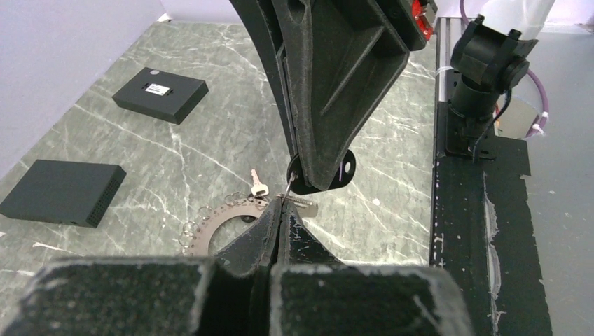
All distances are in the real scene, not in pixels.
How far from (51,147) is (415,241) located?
2.121ft

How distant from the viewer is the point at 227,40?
70.2 cm

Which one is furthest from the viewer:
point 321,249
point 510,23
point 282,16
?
point 510,23

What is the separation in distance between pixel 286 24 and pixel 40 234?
524 millimetres

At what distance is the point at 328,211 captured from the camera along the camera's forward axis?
42.1 cm

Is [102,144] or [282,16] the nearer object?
[282,16]

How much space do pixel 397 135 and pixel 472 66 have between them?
140 mm

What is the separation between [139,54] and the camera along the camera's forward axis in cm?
71.0

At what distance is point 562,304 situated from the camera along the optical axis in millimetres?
324

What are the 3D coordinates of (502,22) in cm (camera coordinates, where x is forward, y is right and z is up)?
(35.8, 24.7, 17.7)

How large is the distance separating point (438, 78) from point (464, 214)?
28.1 cm

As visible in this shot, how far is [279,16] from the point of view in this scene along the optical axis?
122mm

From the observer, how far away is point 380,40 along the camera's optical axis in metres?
0.141

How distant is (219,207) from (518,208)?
0.402 m

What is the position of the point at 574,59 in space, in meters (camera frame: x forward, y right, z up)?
(0.541, 0.503, 0.200)

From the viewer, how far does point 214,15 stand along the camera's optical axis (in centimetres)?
79.9

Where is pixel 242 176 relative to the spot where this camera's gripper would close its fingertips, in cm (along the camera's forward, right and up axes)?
(32.1, -7.8, 0.7)

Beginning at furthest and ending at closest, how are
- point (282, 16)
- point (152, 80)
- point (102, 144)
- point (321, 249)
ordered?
point (152, 80) → point (102, 144) → point (282, 16) → point (321, 249)

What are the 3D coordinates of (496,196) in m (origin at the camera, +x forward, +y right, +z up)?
(0.401, 0.269, -0.035)

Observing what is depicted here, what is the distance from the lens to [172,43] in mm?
722

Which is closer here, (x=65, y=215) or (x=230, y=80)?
(x=65, y=215)

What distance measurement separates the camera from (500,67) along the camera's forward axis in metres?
0.370

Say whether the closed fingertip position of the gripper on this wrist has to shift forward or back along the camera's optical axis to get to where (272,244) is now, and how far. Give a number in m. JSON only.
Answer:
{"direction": "back", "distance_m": 0.060}

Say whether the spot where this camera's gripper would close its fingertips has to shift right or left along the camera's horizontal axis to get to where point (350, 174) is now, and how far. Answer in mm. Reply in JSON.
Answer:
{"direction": "right", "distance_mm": 36}

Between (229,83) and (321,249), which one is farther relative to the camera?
(229,83)

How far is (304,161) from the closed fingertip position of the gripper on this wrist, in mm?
25

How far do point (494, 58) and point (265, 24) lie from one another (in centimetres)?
36.3
